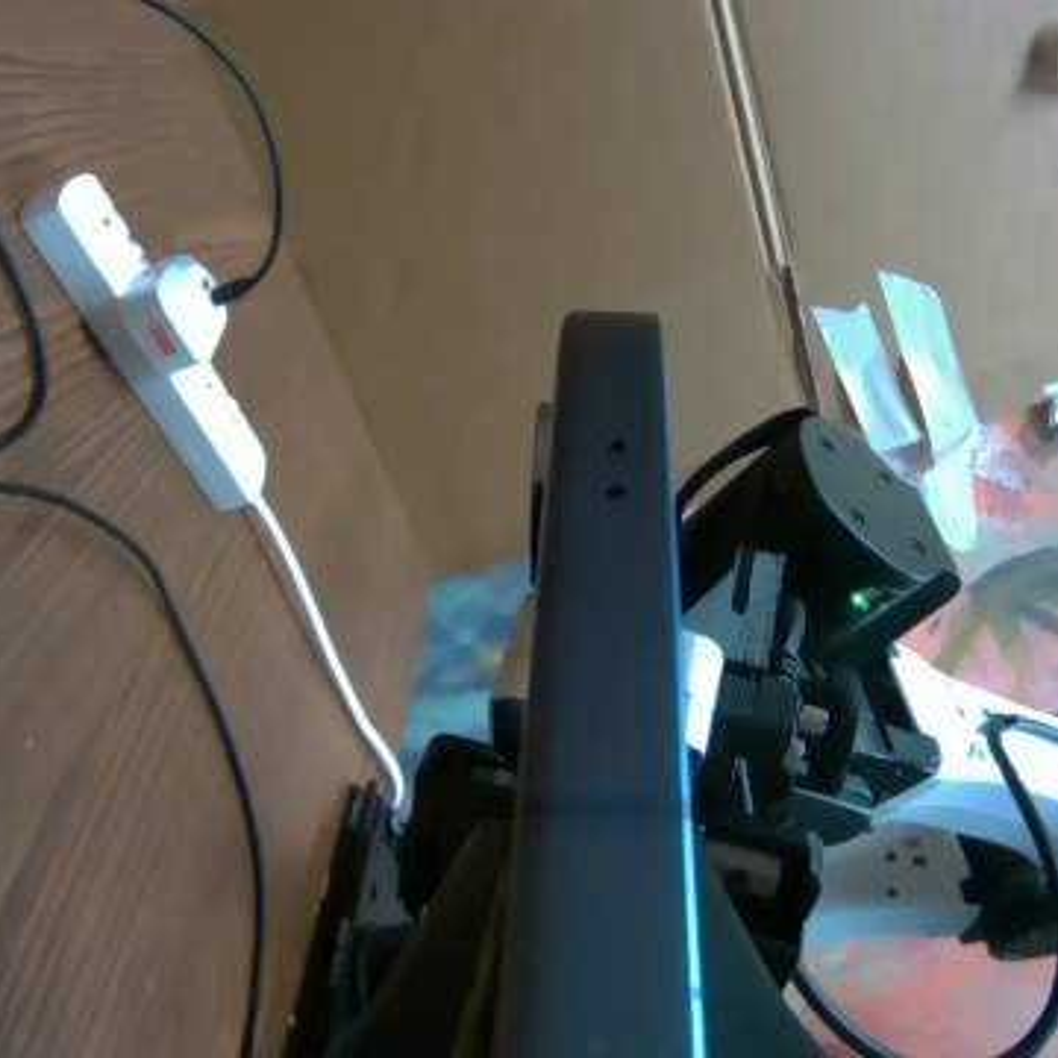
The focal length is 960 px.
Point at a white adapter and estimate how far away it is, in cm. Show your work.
Position in the image: (151, 312)
Opposite edges: (69, 180), (263, 471)
Size in the image = sqrt((263 - 69)^2 + (471 - 180)^2) = 350 px
True size ≈ 20.0 cm
Distance = focal length * true size / size in the image = 960 * 20.0 / 350 = 54.9 cm
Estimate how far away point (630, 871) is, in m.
0.06
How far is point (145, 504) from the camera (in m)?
0.52
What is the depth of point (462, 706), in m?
1.16
